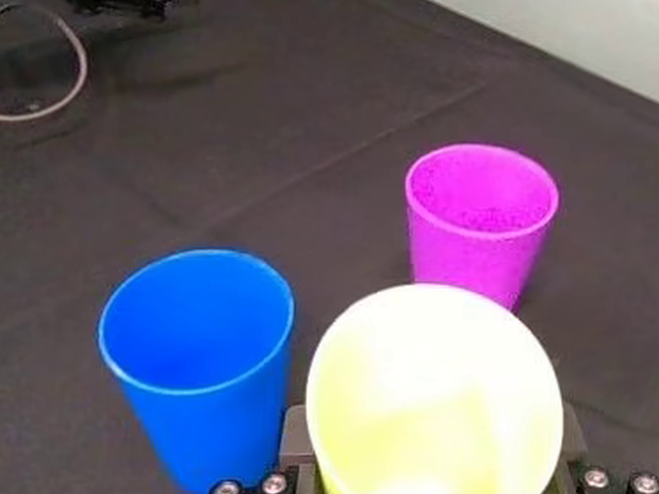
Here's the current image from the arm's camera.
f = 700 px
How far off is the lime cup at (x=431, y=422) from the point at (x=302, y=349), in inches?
My estimate is 5.9 inches.
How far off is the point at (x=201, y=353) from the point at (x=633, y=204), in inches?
My estimate is 10.9 inches.
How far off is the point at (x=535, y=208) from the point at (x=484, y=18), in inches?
My estimate is 28.6 inches.
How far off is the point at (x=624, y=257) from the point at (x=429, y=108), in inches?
My estimate is 7.2 inches.
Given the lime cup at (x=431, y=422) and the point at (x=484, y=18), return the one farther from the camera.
I think the point at (x=484, y=18).
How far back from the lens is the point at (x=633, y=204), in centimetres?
Close to 41.4 centimetres.
